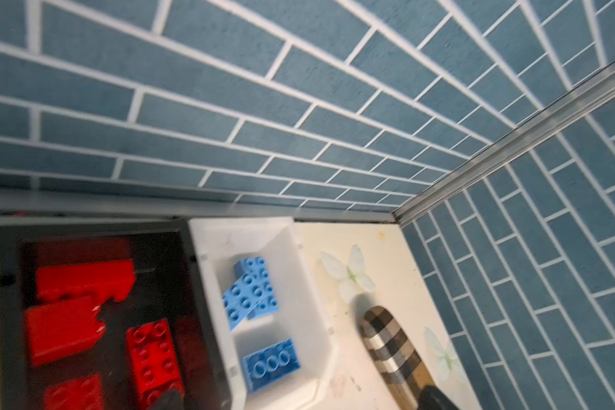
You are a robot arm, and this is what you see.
Sliding the light-blue studded brick at column 271, row 363 straight sideways in the image until it meets the long red studded plastic brick at column 74, row 398, which direction would it travel: left or right?
Answer:
Left.
Starting above the light-blue studded brick at column 271, row 363, does the gripper need to move left in the image to reach the long red studded plastic brick at column 74, row 398?
Answer:
Yes.
Which way does the black plastic bin at column 167, row 294 travel if it's shoved outward, away from the photo's middle, right or left?
Answer:
Left.
Which vertical edge of the picture, left or right, is nearest to the black plastic bin at column 167, row 294?
Answer:
Left.
